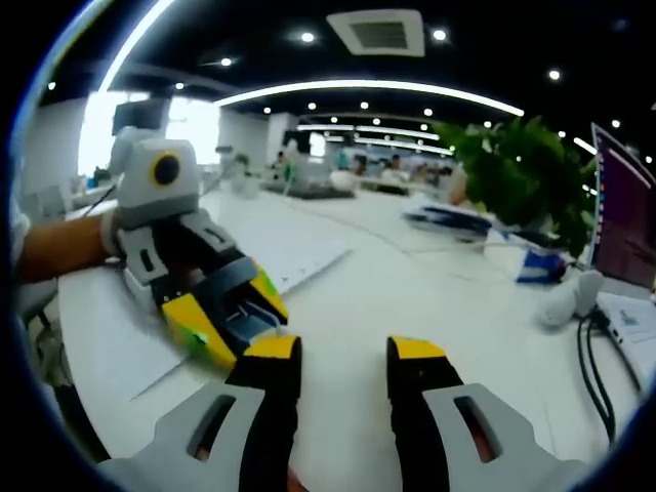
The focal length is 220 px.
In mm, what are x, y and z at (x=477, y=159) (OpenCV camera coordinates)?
(220, -128, 283)

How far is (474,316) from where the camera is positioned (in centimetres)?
16.1

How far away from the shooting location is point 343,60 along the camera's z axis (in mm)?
2811

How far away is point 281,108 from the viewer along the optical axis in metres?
5.282

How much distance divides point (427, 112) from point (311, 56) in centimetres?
328.1

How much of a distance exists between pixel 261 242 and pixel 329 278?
0.127 metres

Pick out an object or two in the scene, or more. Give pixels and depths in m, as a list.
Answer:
- paper (269, 258): 0.240 m

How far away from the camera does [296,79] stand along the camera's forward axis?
356.3 cm

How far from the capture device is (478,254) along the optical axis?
32.2 cm

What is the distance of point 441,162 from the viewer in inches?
193.31

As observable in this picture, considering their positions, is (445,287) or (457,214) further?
(457,214)

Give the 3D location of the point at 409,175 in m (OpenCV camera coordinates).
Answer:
(1.293, -1.181, 3.810)

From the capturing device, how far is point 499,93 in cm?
247.4

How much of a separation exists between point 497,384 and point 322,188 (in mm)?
759

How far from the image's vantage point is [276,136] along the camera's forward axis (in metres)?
5.543

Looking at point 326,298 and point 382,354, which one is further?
point 326,298

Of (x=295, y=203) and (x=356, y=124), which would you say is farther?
(x=356, y=124)

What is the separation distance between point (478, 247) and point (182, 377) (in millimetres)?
457
